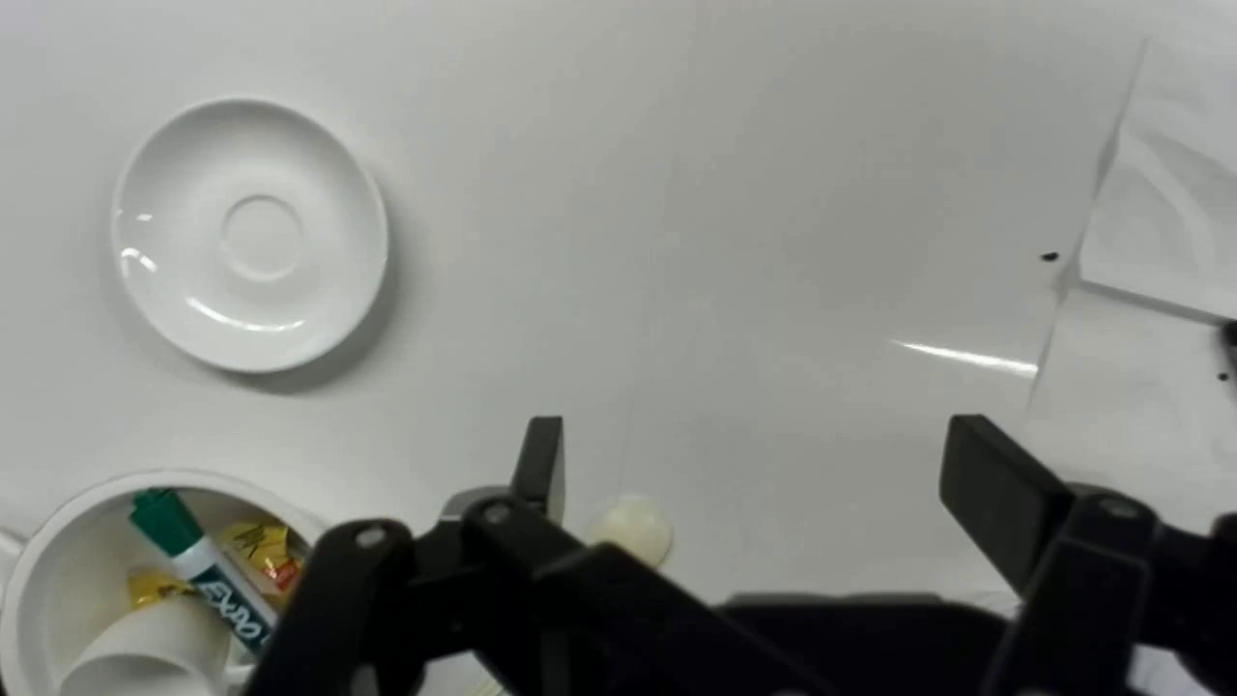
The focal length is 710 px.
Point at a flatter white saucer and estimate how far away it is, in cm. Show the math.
Position in the image: (257, 238)
Edges: (155, 133), (342, 340)
Apparent size = sqrt((342 - 155)^2 + (340 - 133)^2) = 279 px
Actual size ≈ 12.4 cm
Distance from the camera = focal length * actual size / apparent size = 710 * 12.4 / 279 = 31.6 cm
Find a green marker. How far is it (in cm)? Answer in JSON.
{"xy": [215, 574], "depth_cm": 31.5}
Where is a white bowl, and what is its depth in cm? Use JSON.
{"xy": [71, 571], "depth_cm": 30.6}
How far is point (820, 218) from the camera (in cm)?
33.9
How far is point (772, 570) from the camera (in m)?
0.360
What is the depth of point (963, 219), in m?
0.341
